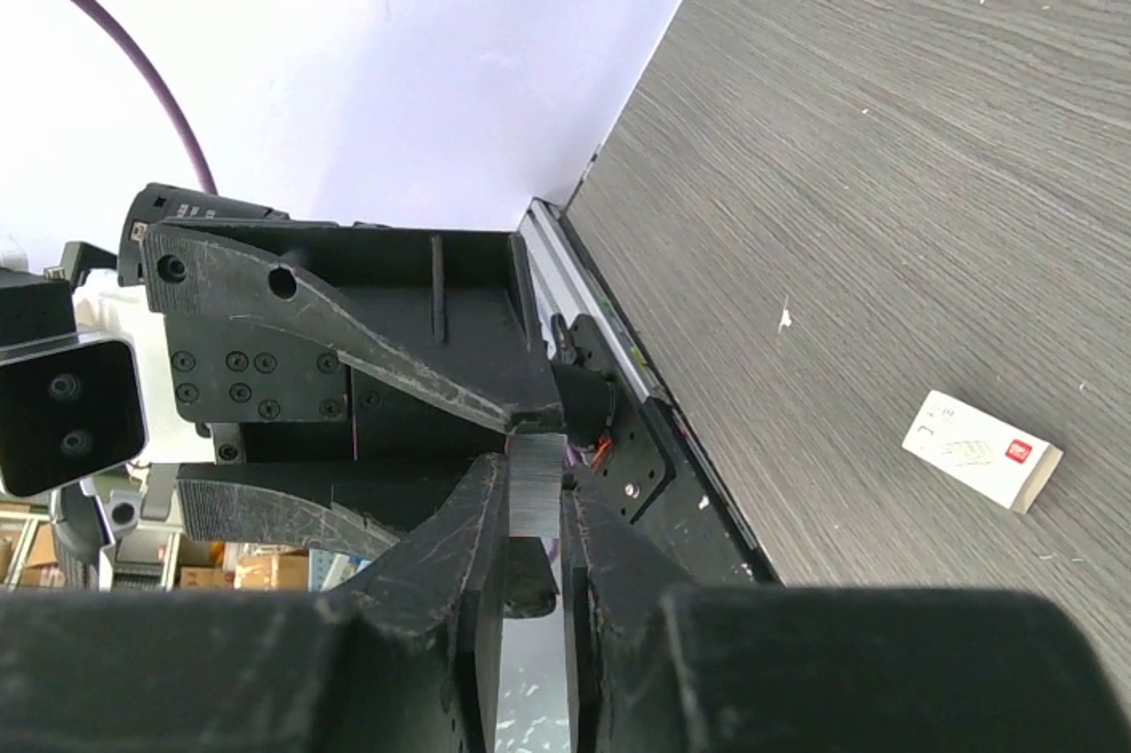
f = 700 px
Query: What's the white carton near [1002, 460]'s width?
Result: About 3.0 cm, judging by the image.
